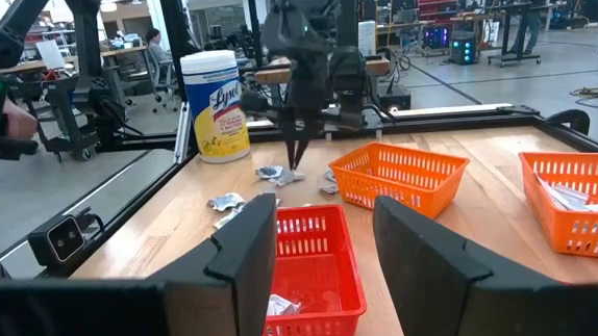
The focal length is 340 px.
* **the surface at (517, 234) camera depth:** 42 centimeters.
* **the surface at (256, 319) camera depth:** 8 centimeters.
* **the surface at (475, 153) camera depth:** 67 centimeters.
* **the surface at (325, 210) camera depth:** 38 centimeters.
